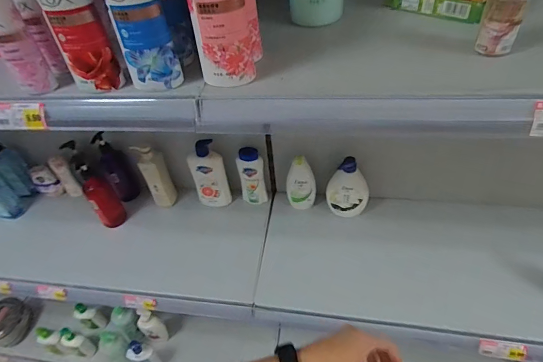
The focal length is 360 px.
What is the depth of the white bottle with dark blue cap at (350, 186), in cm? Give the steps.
Endpoints: (347, 156), (347, 217)
Physical span ≈ 16.6 cm
Span in the image = 217 − 156 = 61 px
Distance = focal length × physical span / span in the image = 360 × 16.6 / 61 = 98.0 cm
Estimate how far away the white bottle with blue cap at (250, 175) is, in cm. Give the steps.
Endpoints: (246, 146), (257, 204)
Physical span ≈ 17.7 cm
Span in the image = √((257 − 246)² + (204 − 146)²) = 59 px
Distance = focal length × physical span / span in the image = 360 × 17.7 / 59 = 108.0 cm
